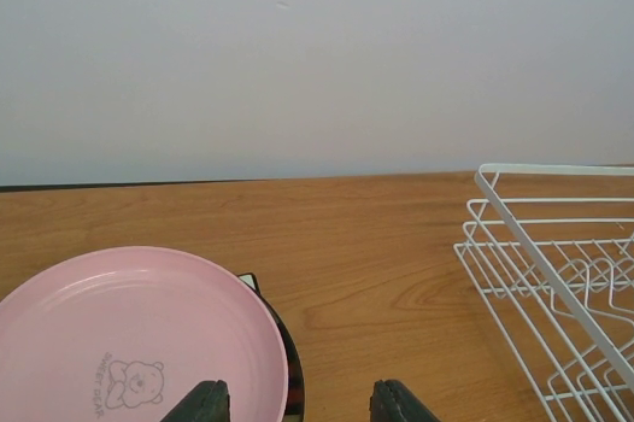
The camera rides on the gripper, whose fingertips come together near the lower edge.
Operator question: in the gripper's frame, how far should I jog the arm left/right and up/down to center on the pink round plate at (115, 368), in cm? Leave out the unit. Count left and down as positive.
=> [12.4, 14.4]
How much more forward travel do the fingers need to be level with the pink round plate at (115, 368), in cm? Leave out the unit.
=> 18.1
